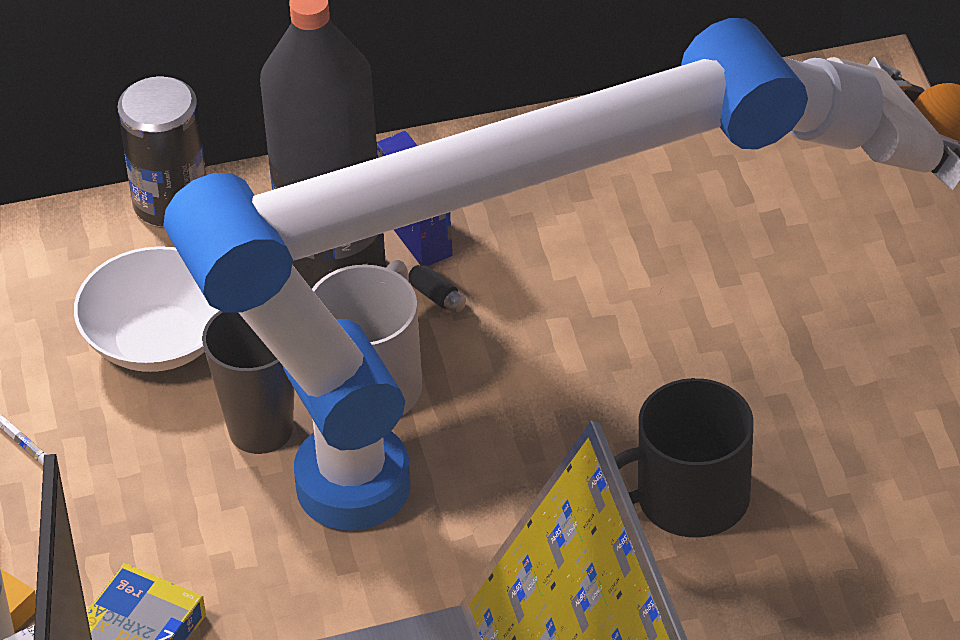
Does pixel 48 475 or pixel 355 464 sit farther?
pixel 355 464

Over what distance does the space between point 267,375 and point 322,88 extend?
22.7 centimetres

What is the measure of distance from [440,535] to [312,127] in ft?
1.10

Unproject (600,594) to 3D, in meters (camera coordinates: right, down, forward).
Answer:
(0.086, 0.197, 2.397)

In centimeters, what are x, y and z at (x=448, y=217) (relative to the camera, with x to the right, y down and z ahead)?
(-2.6, -8.5, 278.7)

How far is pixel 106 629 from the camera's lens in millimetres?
2535

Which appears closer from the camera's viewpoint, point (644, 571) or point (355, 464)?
point (644, 571)

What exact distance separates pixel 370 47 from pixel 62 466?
2.043ft

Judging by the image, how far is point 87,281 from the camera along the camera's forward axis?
2.76 metres

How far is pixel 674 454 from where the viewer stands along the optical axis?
2.66 metres

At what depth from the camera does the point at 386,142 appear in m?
2.80

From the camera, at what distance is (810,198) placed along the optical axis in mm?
2856

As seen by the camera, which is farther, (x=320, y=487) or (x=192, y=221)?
(x=320, y=487)

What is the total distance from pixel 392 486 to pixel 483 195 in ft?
0.93

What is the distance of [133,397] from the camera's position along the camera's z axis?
272.7 centimetres

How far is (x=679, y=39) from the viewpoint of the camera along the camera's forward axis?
320.9 cm

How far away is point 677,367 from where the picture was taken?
2.73m

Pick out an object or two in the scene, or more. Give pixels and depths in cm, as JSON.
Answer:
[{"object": "can", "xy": [160, 143], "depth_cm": 277.8}, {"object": "bowl", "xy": [143, 310], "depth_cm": 278.6}]
